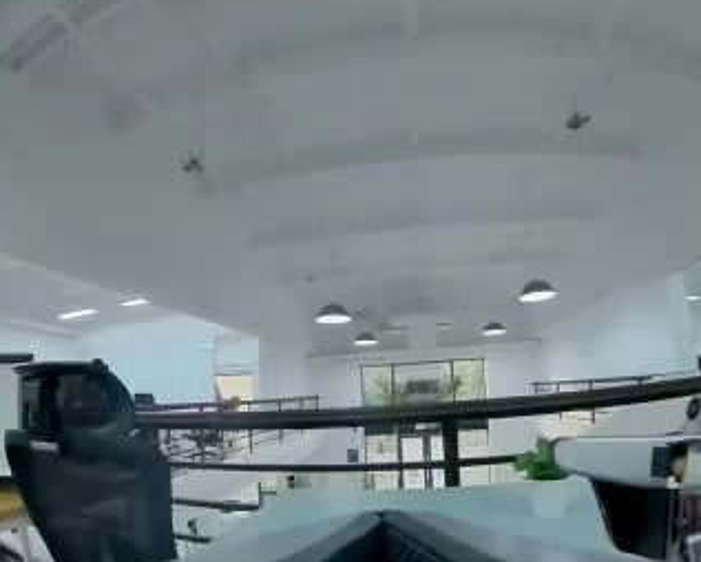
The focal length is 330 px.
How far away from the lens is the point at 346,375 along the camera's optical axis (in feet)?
22.26

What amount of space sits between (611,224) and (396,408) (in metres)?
4.85

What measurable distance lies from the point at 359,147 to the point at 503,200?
2078mm

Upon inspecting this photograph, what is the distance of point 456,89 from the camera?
9.202 feet

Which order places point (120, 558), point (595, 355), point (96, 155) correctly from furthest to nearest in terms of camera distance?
point (595, 355), point (96, 155), point (120, 558)

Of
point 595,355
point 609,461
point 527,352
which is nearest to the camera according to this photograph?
point 609,461

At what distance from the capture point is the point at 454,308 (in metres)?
6.47

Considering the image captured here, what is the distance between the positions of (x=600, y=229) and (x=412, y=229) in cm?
284.6

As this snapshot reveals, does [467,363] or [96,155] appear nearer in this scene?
[96,155]

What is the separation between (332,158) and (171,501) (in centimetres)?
365.0

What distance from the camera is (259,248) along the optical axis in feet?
17.73

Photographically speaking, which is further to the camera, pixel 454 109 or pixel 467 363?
pixel 467 363

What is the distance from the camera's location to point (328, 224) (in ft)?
16.35

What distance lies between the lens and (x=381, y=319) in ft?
21.68

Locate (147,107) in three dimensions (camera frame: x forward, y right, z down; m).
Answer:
(2.736, -1.813, -1.622)

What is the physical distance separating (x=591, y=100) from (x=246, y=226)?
4.46m

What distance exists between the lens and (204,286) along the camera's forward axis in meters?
4.30

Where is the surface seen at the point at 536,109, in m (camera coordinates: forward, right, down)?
(2.883, 1.724, -1.714)

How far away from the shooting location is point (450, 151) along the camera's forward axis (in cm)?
359.7

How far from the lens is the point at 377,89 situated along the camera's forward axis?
2860 mm

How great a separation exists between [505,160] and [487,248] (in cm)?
197.1

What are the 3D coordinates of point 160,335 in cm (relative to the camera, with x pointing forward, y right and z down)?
(513.7, -316.1, 79.7)
